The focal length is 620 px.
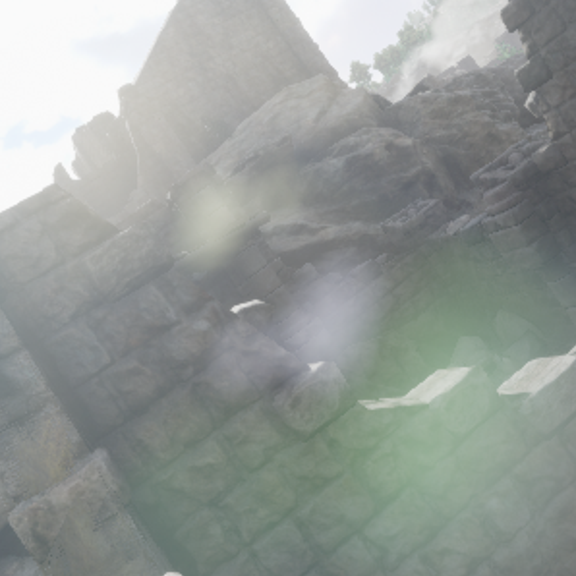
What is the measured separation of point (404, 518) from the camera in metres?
5.63

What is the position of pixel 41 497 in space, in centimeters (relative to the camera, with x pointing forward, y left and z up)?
(438, 176, -148)

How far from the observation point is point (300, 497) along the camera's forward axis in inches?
213

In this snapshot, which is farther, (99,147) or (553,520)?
(99,147)

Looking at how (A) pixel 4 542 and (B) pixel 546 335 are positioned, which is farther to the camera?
(A) pixel 4 542

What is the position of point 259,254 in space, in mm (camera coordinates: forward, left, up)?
(15452, 740, 874)

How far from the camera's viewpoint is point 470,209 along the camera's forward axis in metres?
22.4

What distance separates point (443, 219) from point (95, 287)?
13.3 meters

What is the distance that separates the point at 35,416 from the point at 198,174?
11235 millimetres

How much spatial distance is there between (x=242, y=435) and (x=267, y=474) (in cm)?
39

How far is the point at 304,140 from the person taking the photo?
2486 centimetres

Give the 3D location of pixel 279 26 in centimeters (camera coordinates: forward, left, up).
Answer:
(3193, 53, 1378)

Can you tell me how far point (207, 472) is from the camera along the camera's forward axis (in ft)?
17.2

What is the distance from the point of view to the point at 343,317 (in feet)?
53.4

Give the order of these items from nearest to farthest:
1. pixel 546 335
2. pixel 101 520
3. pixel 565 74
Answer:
pixel 101 520 < pixel 565 74 < pixel 546 335

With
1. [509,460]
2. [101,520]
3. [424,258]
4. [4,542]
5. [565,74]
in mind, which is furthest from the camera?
[4,542]

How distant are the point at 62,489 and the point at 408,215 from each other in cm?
1481

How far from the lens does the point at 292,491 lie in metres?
5.40

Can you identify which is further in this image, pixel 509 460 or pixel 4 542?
pixel 4 542

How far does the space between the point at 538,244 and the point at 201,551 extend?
931 cm

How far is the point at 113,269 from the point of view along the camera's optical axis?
5196 millimetres

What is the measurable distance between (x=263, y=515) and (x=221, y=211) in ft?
35.4

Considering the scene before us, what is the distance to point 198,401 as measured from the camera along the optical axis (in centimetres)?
530
